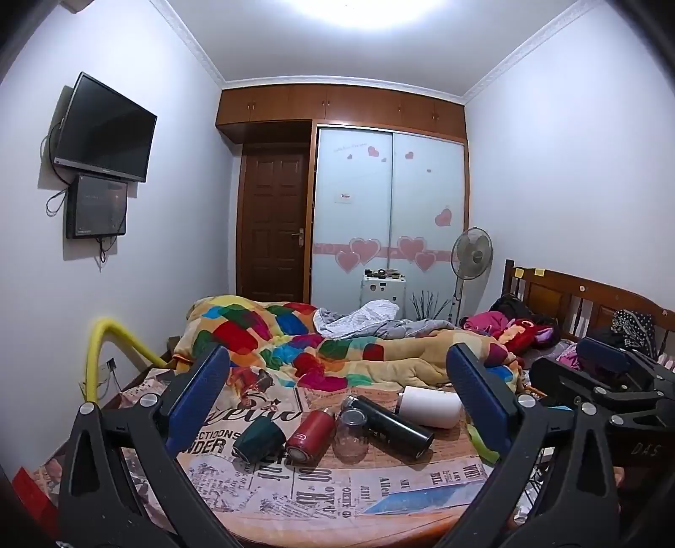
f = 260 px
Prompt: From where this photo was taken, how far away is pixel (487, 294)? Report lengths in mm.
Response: 1969 mm

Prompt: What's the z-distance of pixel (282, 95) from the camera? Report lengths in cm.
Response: 206.4 cm

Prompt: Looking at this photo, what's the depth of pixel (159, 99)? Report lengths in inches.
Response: 44.4 in

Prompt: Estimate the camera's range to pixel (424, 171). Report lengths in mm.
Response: 2244 mm

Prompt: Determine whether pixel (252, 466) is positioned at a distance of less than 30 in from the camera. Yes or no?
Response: yes

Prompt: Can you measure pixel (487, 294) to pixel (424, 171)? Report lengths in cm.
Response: 127.4 cm

